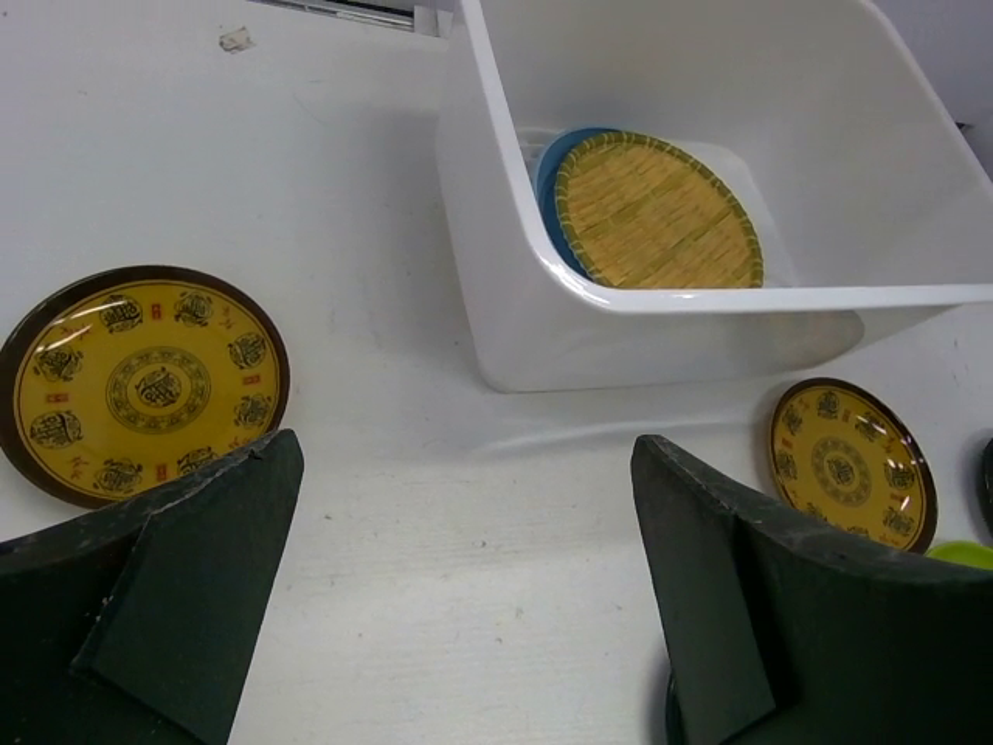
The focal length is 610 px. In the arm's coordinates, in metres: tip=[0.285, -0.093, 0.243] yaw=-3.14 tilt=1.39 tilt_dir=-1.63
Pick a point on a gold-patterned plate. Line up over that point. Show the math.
Gold-patterned plate: pixel (849, 466)
Going straight down, the gripper lands at: (352, 590)
Gap right in the picture ≈ 0.368 m
Gap up in the picture ≈ 0.108 m
Picture right, in the arm's axes = (cos(yaw), sin(yaw)) = (cos(-3.14), sin(-3.14)) = (-1.000, -0.002)
Picture up, in the arm's axes = (-sin(yaw), cos(yaw)) = (0.002, -1.000)
Move = gap right × picture right + gap up × picture up = 0.368 × (-1.000, -0.002) + 0.108 × (0.002, -1.000) = (-0.368, -0.109) m
Goal = tip + move = (0.285, -0.093) + (-0.368, -0.109) = (-0.083, -0.202) m
Length of the move = √((-0.368)² + (-0.109)²) = 0.384 m
Lined up already (within 0.02 m)? 0.384 ≥ 0.02, so no
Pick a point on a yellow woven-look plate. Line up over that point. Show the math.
Yellow woven-look plate: pixel (649, 218)
Going straight down, the gripper lands at: (352, 590)
Gap right in the picture ≈ 0.182 m
Gap up in the picture ≈ 0.266 m
Picture right, in the arm's axes = (cos(yaw), sin(yaw)) = (cos(-3.14), sin(-3.14)) = (-1.000, -0.002)
Picture up, in the arm's axes = (-sin(yaw), cos(yaw)) = (0.002, -1.000)
Move = gap right × picture right + gap up × picture up = 0.182 × (-1.000, -0.002) + 0.266 × (0.002, -1.000) = (-0.181, -0.266) m
Goal = tip + move = (0.285, -0.093) + (-0.181, -0.266) = (0.104, -0.359) m
Length of the move = √((-0.181)² + (-0.266)²) = 0.322 m
Lined up already (within 0.02 m)? 0.322 ≥ 0.02, so no
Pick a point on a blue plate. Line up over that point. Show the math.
Blue plate: pixel (550, 162)
Going straight down, the gripper lands at: (352, 590)
Gap right in the picture ≈ 0.098 m
Gap up in the picture ≈ 0.285 m
Picture right, in the arm's axes = (cos(yaw), sin(yaw)) = (cos(-3.14), sin(-3.14)) = (-1.000, -0.002)
Picture up, in the arm's axes = (-sin(yaw), cos(yaw)) = (0.002, -1.000)
Move = gap right × picture right + gap up × picture up = 0.098 × (-1.000, -0.002) + 0.285 × (0.002, -1.000) = (-0.097, -0.285) m
Goal = tip + move = (0.285, -0.093) + (-0.097, -0.285) = (0.188, -0.378) m
Length of the move = √((-0.097)² + (-0.285)²) = 0.301 m
Lined up already (within 0.02 m)? 0.301 ≥ 0.02, so no
